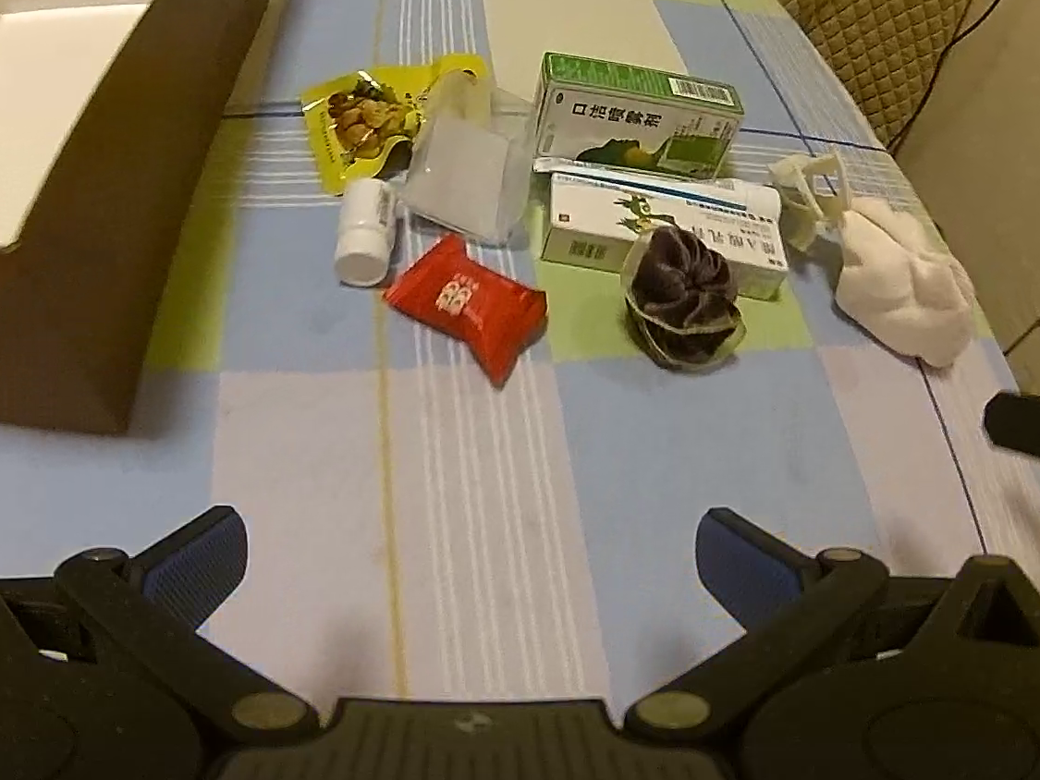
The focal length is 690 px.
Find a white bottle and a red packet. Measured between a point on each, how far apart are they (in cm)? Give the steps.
White bottle: pixel (367, 227), depth ≈ 30.3 cm
Red packet: pixel (467, 307), depth ≈ 29.0 cm
Offset in the image plane ≈ 5.8 cm
Depth offset = 30.3 − 29.0 = 1.3 cm
Distance = √(offset in the image plane² + depth offset²) = √(5.8² + 1.3²) = 5.9 cm
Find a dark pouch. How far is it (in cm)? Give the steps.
Pixel: (679, 297)
Opposite edges: (667, 224), (692, 371)
Span in pixels = √((692 − 667)² + (371 − 224)²) = 149 px
Actual span ≈ 6.8 cm
Depth = focal length × actual span / span in pixels = 690 × 6.8 / 149 = 31.5 cm
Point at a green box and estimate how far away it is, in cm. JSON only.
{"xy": [632, 116], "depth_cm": 35.4}
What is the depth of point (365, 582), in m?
0.242
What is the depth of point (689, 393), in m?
0.310
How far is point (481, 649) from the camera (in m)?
0.235
